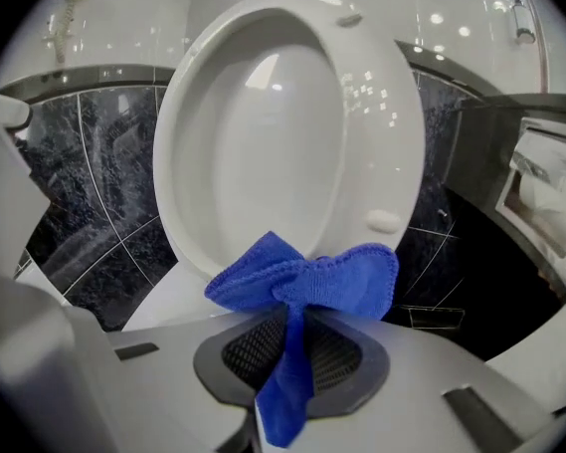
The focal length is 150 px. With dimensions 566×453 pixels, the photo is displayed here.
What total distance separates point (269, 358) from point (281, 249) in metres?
0.078

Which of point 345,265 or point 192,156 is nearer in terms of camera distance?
point 345,265

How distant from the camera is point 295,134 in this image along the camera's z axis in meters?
0.149

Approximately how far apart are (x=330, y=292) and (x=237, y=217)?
0.156 meters

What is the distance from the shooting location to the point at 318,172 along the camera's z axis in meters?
0.153

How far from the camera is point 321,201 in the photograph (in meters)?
0.158

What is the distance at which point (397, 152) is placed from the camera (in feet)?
0.362

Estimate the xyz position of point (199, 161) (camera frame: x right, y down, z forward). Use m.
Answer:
(-0.122, -0.093, 0.196)

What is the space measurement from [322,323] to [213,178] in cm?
21.6

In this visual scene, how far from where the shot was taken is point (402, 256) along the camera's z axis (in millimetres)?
408

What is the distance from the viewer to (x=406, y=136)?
98 mm

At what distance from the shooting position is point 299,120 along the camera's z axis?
143 millimetres

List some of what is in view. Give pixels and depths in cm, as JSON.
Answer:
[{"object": "cloth", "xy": [315, 277], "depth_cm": 9.7}, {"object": "raised seat", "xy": [275, 139], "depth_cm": 15.9}]

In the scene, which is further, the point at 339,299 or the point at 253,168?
the point at 253,168

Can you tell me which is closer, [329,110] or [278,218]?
[329,110]

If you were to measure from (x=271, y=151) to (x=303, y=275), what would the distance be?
14.0 centimetres

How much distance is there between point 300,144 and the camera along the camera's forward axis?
151 millimetres

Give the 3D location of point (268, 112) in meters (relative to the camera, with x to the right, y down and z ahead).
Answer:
(-0.020, -0.132, 0.151)
